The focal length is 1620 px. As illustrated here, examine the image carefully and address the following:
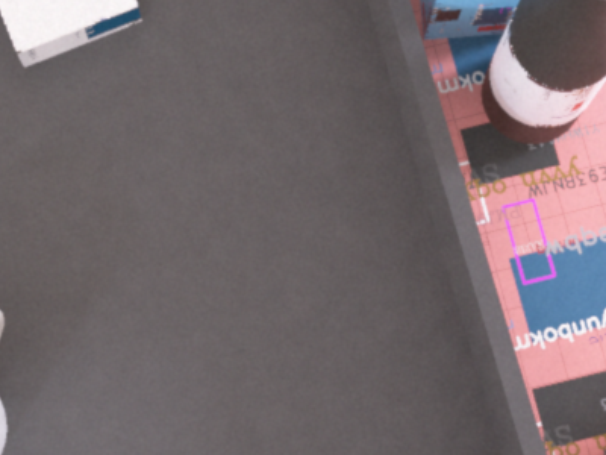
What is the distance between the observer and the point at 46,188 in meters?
0.944

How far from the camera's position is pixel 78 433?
0.917 metres

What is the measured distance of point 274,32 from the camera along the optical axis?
3.166 ft

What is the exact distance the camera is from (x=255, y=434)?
3.016 feet

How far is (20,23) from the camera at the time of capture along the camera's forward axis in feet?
3.063

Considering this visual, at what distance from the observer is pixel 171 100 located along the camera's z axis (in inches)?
37.63

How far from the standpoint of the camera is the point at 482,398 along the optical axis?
3.038 ft

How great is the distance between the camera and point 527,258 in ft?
3.100
